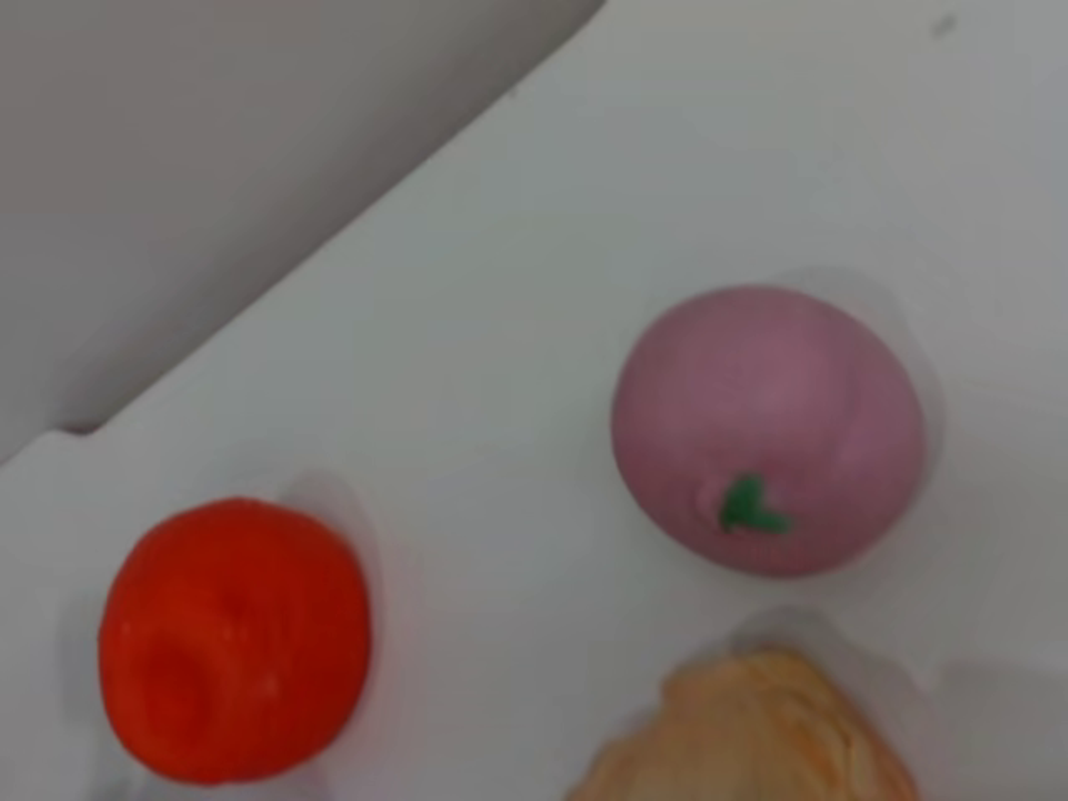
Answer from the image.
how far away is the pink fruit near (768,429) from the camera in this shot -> About 20.2 cm.
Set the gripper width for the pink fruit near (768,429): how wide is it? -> About 6.6 cm.
